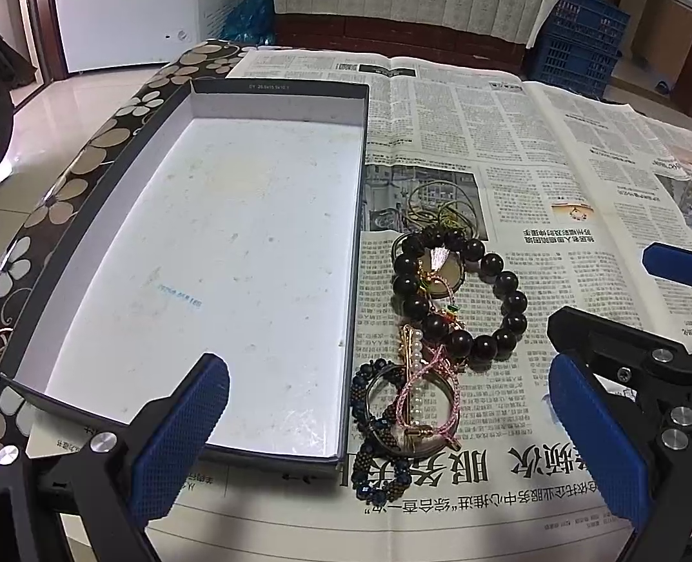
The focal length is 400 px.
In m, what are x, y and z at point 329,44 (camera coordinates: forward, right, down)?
(1.571, -0.094, -1.066)

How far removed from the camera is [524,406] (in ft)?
0.615

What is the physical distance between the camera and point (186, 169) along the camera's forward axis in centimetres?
29.3

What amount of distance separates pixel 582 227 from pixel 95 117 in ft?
5.473

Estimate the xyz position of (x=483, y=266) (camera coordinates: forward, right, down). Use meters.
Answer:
(0.240, 0.086, -0.009)

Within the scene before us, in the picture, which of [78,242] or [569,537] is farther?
[78,242]

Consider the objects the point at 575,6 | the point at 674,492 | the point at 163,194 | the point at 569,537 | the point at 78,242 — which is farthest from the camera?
the point at 575,6

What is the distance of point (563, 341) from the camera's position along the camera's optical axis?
0.428 feet

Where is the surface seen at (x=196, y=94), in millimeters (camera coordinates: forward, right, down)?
(328, -146, -172)

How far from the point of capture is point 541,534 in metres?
0.143

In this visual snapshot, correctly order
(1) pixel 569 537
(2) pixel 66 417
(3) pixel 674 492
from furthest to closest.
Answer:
(2) pixel 66 417 > (1) pixel 569 537 > (3) pixel 674 492

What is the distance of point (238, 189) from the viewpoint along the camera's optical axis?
28.0 cm

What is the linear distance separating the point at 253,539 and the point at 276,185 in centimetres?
23.0

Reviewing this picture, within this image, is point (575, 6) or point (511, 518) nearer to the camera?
point (511, 518)

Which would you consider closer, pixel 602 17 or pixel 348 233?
pixel 348 233

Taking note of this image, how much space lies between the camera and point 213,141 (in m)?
0.319

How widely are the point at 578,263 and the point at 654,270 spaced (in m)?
0.078

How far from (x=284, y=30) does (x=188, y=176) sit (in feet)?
5.378

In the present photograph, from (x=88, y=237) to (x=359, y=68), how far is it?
0.365 meters

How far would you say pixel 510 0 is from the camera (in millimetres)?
1239

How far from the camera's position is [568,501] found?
15.2 cm

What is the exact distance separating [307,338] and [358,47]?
5.701 feet

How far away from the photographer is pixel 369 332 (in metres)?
0.217
